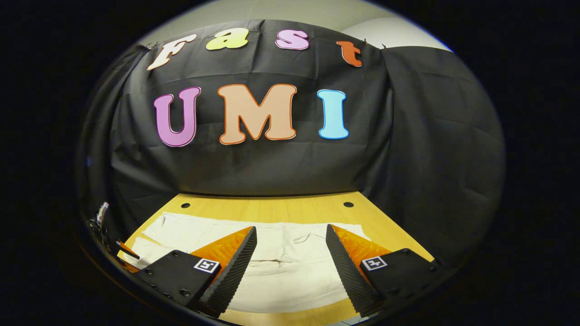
The table at x=272, y=210 lies at roughly 61.7 cm from the camera.
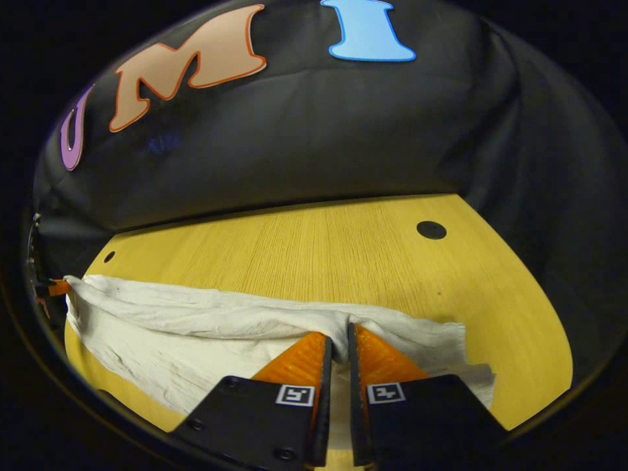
Pixel x=424, y=267 lies at roughly 27.1 cm from the camera.
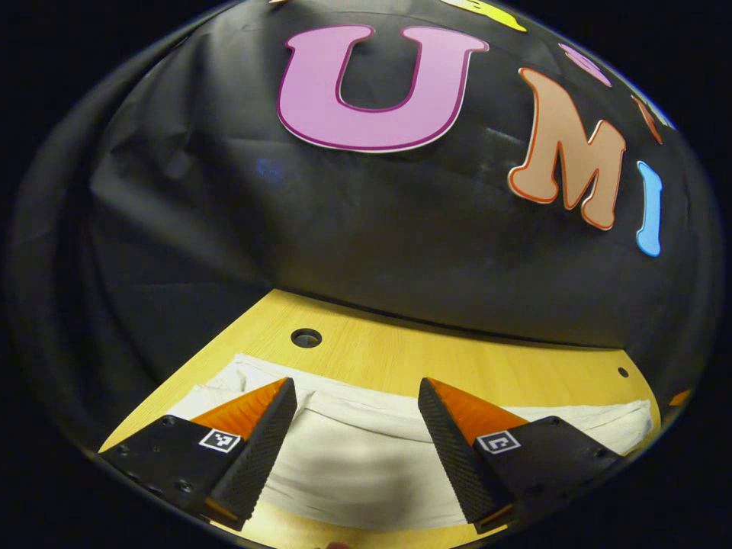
The wooden bench at x=483, y=374 lies at roughly 30.2 cm from the camera.
